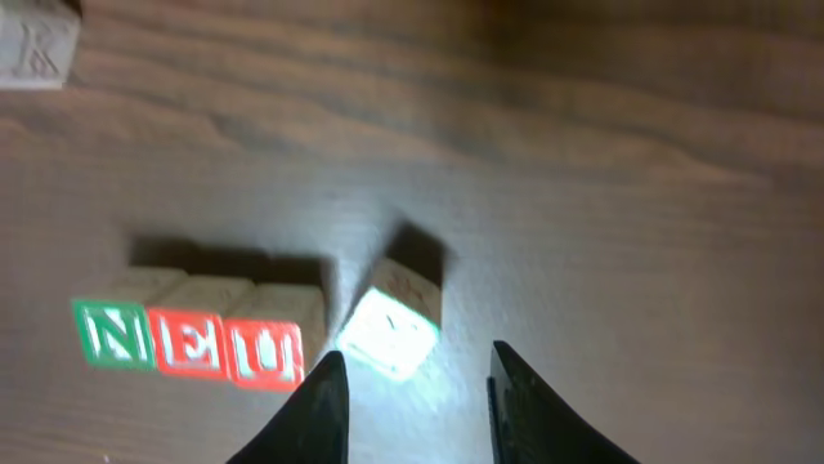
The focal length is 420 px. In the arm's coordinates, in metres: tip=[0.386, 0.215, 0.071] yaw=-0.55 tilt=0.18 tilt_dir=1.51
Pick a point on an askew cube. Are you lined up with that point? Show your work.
Askew cube: pixel (393, 324)
Spot straight below the gripper: (426, 262)
Error right in the image: about -0.009 m
Error up in the image: about -0.010 m
Image right, in the arm's axes = (cos(yaw), sin(yaw)) = (cos(-0.55), sin(-0.55)) = (0.853, -0.523)
Image up, in the arm's axes = (-sin(yaw), cos(yaw)) = (0.523, 0.853)
Move = error right * image right + error up * image up = -0.009 * (0.853, -0.523) + (-0.010) * (0.523, 0.853) = (-0.013, -0.004) m
New position = tip + move = (0.386, 0.215) + (-0.013, -0.004) = (0.373, 0.211) m
Distance to move = sqrt((-0.013)^2 + (-0.004)^2) = 0.014 m
Lined up (within 0.02 m)? 0.014 < 0.02, so yes
